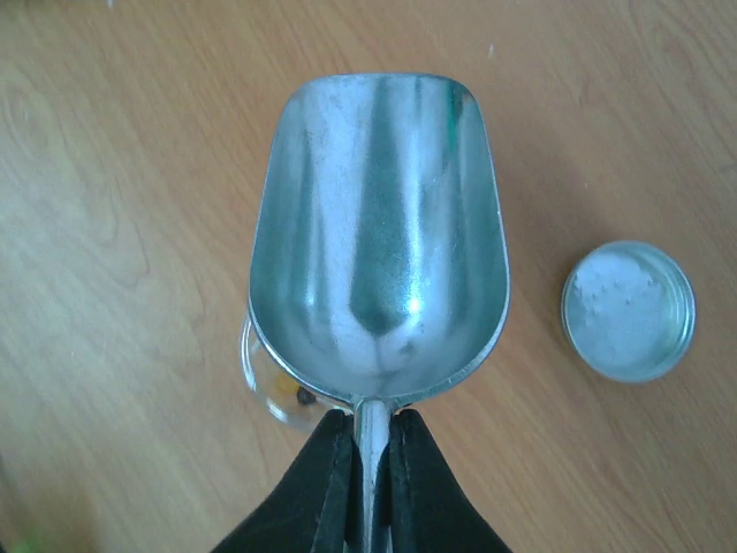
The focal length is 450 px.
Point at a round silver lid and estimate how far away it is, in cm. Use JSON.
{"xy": [629, 311], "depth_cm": 28.6}
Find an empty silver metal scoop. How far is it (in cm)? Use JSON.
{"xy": [380, 229], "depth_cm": 12.4}
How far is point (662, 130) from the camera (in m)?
0.298
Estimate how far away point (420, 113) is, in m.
0.129
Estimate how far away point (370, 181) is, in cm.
12.7
